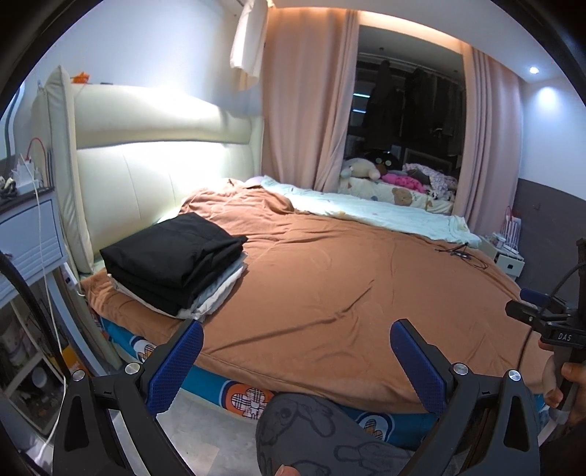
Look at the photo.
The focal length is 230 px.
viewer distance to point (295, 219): 119.5 cm.
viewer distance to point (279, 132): 172.1 cm.
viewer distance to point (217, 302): 46.4 cm.
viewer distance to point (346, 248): 90.0 cm.
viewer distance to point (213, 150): 120.4 cm.
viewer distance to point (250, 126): 160.5 cm.
